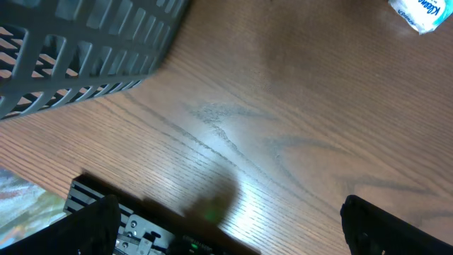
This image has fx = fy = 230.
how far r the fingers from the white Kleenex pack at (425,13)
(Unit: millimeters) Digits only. 287
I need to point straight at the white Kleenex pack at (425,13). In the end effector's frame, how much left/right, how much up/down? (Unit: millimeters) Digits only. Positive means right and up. 202, 75
